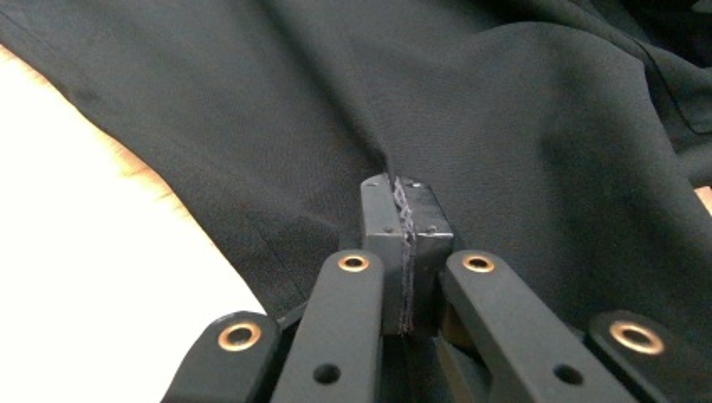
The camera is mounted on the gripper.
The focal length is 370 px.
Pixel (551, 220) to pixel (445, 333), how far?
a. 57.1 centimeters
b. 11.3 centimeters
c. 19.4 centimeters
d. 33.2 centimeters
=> b.
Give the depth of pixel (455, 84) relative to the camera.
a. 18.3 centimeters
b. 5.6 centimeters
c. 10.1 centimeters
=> a.
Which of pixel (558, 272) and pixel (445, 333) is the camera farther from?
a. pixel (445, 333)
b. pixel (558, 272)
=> b.
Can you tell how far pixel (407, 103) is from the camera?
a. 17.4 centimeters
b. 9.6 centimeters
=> a.
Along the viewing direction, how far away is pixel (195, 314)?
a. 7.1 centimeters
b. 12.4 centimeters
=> b.
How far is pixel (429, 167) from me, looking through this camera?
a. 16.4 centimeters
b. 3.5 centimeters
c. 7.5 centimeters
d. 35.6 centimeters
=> a.
